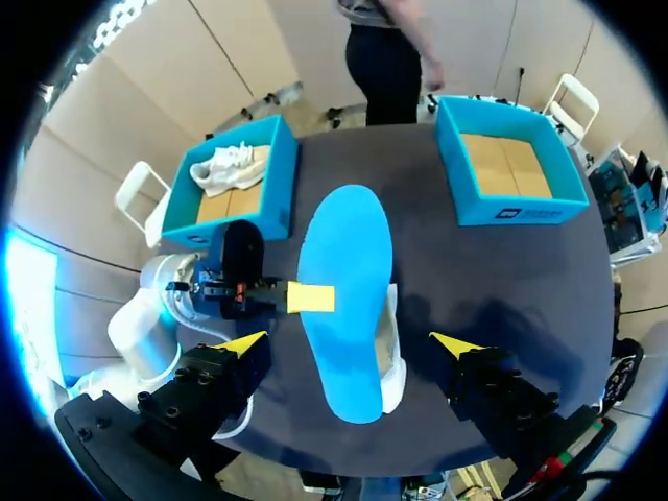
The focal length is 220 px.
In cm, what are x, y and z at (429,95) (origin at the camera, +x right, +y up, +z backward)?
(67.2, 134.8, -138.8)

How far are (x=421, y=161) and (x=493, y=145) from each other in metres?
0.25

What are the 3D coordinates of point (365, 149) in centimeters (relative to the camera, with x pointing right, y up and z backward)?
(4.6, 29.3, -55.4)

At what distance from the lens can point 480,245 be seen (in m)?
0.45

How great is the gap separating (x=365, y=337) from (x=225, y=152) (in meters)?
0.61

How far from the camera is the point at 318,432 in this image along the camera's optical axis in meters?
0.40

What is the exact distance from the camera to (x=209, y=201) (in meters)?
0.60

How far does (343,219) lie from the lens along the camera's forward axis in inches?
8.08

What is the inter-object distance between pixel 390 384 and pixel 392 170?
490 millimetres

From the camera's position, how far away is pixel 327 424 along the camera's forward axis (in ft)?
1.33

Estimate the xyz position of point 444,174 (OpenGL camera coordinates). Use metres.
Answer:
(0.244, 0.210, -0.502)

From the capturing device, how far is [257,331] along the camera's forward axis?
48.4 cm

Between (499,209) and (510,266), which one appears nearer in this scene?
(499,209)

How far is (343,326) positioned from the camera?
0.19 m

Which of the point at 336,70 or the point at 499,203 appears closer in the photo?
the point at 499,203

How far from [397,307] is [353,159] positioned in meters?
0.39

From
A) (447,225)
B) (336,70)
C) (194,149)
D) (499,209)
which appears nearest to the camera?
(499,209)

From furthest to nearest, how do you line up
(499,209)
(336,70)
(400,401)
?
1. (336,70)
2. (400,401)
3. (499,209)

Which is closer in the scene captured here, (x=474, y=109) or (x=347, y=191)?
(x=347, y=191)

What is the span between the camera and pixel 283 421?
42.0 centimetres

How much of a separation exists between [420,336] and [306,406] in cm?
31.1

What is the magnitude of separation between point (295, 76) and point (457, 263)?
7.641 ft

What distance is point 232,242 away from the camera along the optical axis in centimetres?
21.4
